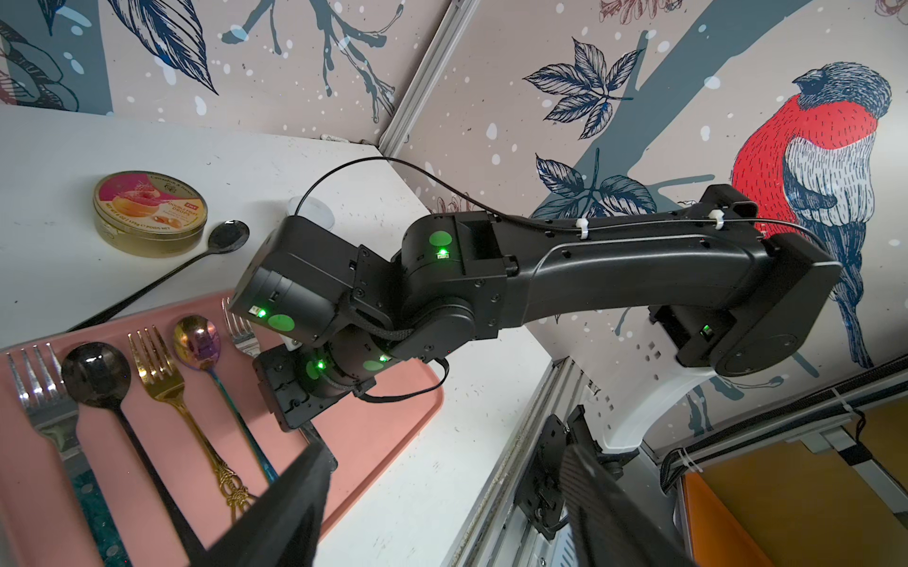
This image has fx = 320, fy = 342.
(1) fingertips—the silver fork located at [241, 331] distance (cm)? Round it. Digits only.
Solution: 36
(2) Is the dark spoon located at [228, 237] left or right of the gripper, and by how much (cm)? Round it. Digits only. Use signs: + is right.
Solution: -29
(3) What's the forward offset of the small jar located at [149, 209] from the fingertips along the tool axis (cm)? Round it. Digits only.
Solution: 29
(4) left/right distance from the fingertips to the small jar located at [149, 209]
Report lengths in cm. Round it. Digits only. Use signs: + is right.
Solution: -34
(5) how far till the fingertips are even with the dark spoon located at [228, 237]
Report lengths in cm. Round it. Digits only.
Solution: 34
